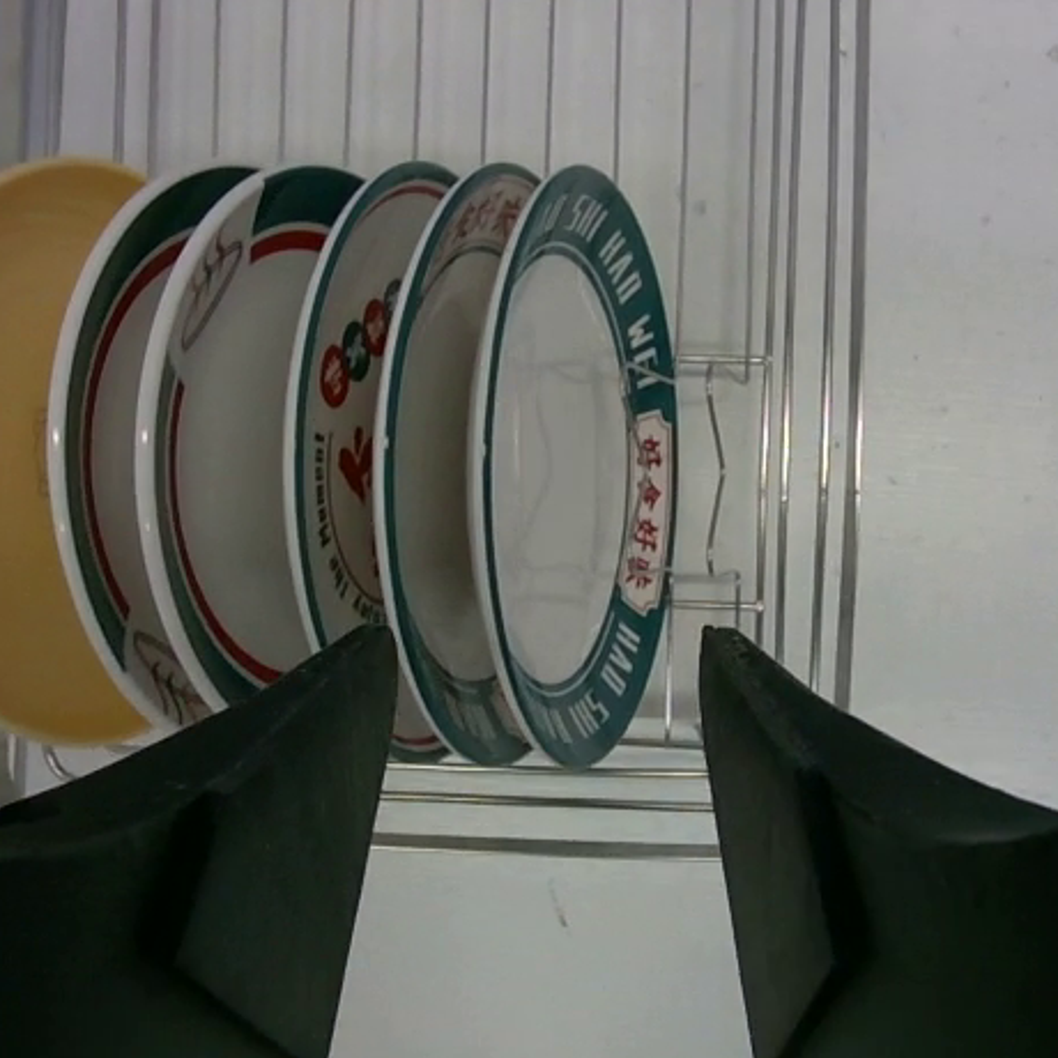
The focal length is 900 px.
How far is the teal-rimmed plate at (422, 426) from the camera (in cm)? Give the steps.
Real size ≈ 15.4 cm
Opposite edges: (448, 745), (455, 184)
Size in the image = √((455 - 448)² + (745 - 184)²) = 561 px
Distance from the camera = focal length · real size / size in the image = 900 · 15.4 / 561 = 24.7 cm
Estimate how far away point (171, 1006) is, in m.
0.07
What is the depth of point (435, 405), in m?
0.26
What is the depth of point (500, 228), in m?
0.29
